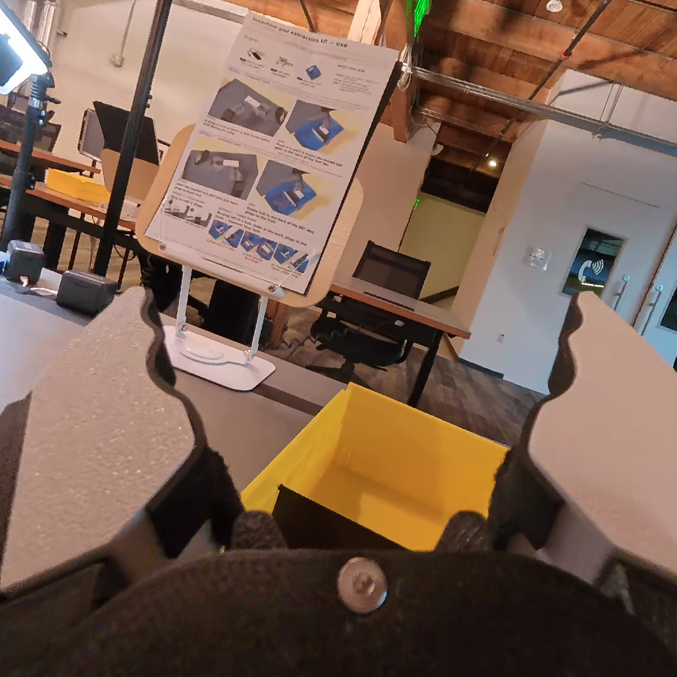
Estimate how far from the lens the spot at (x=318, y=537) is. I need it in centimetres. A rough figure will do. 32 cm
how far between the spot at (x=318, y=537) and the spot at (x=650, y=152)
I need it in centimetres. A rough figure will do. 545 cm
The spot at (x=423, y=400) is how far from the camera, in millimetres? 3131 mm
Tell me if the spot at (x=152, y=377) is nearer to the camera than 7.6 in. yes
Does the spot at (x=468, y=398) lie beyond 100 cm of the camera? yes
